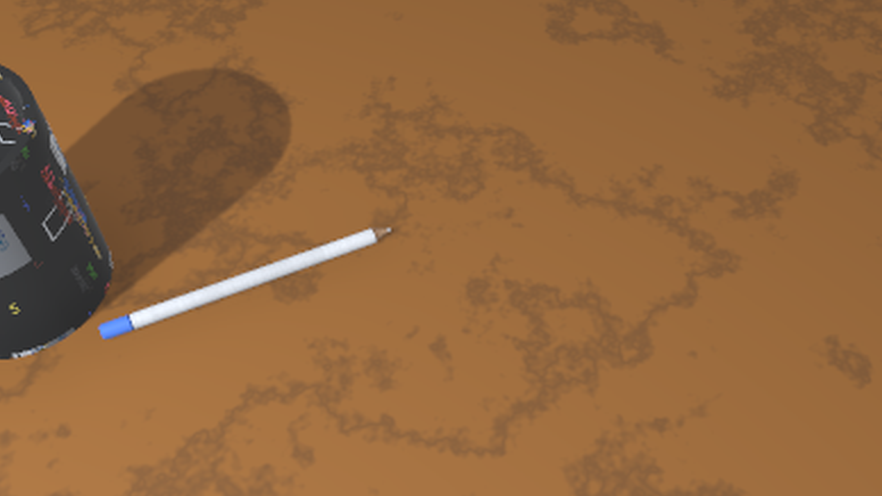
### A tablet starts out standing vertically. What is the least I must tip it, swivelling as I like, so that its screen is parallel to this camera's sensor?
around 54°

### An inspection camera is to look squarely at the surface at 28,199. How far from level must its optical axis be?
around 0°

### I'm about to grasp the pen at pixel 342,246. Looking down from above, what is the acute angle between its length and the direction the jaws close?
around 29°

